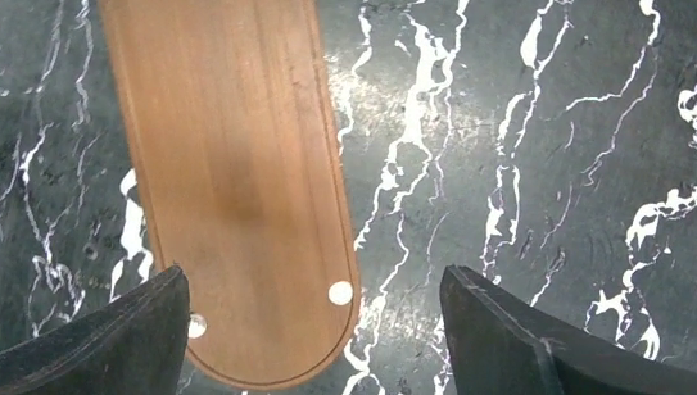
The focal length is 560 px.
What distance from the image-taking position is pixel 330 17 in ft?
0.97

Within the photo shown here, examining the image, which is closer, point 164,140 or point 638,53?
point 164,140

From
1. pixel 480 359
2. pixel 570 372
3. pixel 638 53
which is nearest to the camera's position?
pixel 570 372

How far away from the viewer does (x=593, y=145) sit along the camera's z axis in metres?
0.32

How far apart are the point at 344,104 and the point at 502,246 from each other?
12.2cm

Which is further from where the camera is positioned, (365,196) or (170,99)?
(365,196)

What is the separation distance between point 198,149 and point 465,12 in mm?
161

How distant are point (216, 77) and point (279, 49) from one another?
0.03 meters

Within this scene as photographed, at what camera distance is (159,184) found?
27.0 cm

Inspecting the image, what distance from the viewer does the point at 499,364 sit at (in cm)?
10.3

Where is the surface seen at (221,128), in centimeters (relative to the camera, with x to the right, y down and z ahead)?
(-6.3, -3.4, 27.1)

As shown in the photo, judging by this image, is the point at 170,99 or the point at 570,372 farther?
the point at 170,99

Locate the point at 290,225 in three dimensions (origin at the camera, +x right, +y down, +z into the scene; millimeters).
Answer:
(-30, 14, 281)

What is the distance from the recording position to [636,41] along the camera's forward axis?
0.32 m

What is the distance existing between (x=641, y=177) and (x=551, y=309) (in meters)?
0.09

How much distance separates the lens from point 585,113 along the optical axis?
12.64 inches

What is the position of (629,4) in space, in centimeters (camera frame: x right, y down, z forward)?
(15.6, -10.8, 31.7)

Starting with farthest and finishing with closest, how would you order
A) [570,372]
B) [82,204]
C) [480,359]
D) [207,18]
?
1. [82,204]
2. [207,18]
3. [480,359]
4. [570,372]

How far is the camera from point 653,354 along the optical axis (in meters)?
0.34

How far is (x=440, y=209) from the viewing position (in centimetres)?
31.7

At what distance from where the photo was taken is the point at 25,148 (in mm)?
285

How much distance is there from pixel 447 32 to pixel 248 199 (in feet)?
0.46

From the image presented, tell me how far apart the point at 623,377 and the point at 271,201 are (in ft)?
0.72
